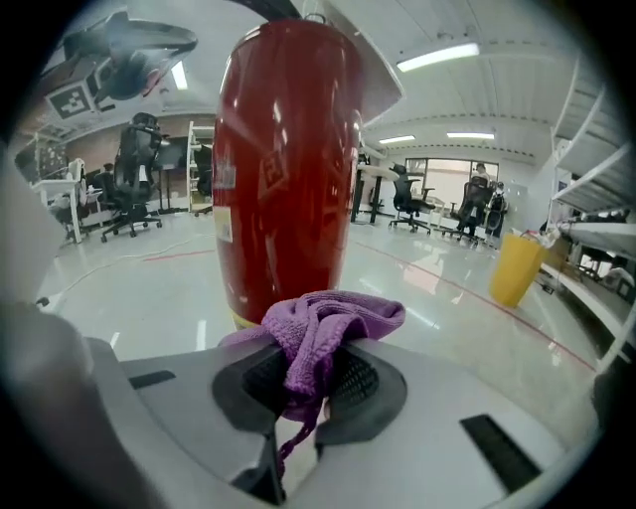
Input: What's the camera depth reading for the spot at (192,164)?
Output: 2.26 meters
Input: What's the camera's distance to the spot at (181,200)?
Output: 2.65 meters
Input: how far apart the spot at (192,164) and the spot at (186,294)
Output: 3.49 meters
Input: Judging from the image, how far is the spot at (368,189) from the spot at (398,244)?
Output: 5.05 meters
